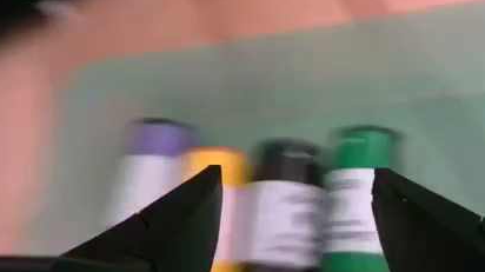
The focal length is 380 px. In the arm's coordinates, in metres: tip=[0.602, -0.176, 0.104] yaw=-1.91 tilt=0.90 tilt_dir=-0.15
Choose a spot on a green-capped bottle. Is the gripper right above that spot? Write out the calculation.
Green-capped bottle: pixel (356, 210)
Going straight down, the gripper lands at: (321, 238)
Gap right in the picture ≈ 0.017 m
Gap up in the picture ≈ 0.010 m
Picture right, in the arm's axes = (cos(yaw), sin(yaw)) = (cos(-1.91), sin(-1.91)) = (-0.333, -0.943)
Picture up, in the arm's axes = (-sin(yaw), cos(yaw)) = (0.943, -0.333)
Move = gap right × picture right + gap up × picture up = 0.017 × (-0.333, -0.943) + 0.010 × (0.943, -0.333) = (0.004, -0.019) m
Target = tip + move = (0.602, -0.176) + (0.004, -0.019) = (0.606, -0.195) m
Distance to move = √(0.004² + (-0.019)²) = 0.019 m
Lined up (within 0.02 m)? 0.019 < 0.02, so yes
